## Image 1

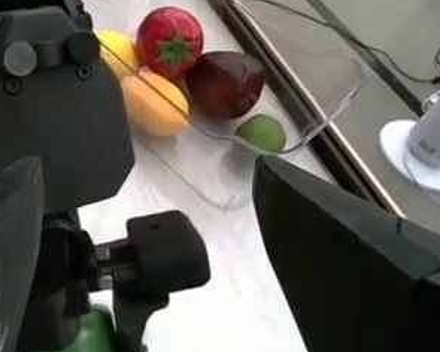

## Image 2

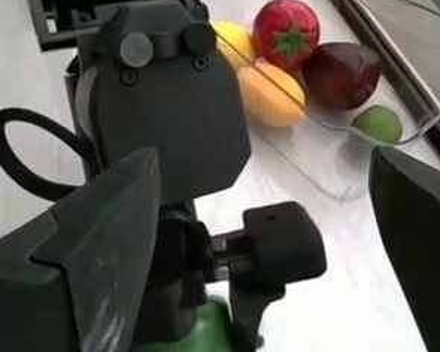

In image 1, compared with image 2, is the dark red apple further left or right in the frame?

left

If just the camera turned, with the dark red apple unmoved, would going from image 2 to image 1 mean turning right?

yes

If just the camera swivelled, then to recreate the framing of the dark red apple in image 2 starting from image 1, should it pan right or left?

left

